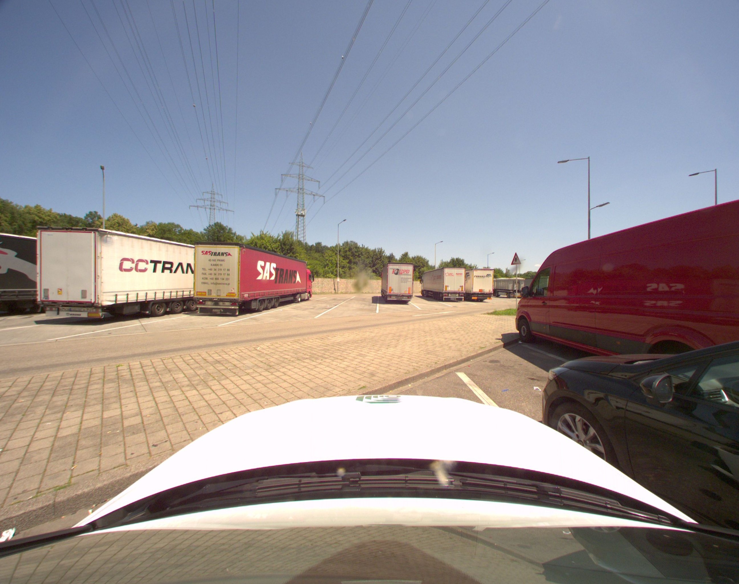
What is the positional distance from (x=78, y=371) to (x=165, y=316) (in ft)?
39.3

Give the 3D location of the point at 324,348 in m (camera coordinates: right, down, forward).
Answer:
(-1.23, 1.38, 6.71)

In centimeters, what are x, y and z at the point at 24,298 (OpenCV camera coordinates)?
(-1775, 42, 1402)

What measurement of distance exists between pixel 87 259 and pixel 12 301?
25.3 feet

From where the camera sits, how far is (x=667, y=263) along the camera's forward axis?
3822 millimetres

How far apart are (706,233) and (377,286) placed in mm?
52721

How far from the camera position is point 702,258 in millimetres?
3385

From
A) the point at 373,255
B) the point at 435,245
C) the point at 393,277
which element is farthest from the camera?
the point at 435,245

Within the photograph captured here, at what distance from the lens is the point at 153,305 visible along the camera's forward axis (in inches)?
565

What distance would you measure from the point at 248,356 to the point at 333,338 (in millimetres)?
2555

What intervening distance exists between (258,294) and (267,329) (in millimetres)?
7246

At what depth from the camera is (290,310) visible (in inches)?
754

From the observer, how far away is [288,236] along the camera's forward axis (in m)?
45.7

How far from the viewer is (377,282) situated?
185 ft

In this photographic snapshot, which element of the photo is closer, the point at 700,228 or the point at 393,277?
the point at 700,228

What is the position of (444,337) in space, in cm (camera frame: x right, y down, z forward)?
(206, 138, 817)

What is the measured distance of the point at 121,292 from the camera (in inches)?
493

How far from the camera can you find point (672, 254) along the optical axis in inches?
148

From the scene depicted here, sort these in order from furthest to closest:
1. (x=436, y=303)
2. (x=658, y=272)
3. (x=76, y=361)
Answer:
1. (x=436, y=303)
2. (x=76, y=361)
3. (x=658, y=272)

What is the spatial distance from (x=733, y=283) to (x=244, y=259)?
55.3ft

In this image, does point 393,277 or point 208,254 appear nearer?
point 208,254

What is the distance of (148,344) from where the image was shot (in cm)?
791

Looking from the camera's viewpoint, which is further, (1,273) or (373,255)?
(373,255)
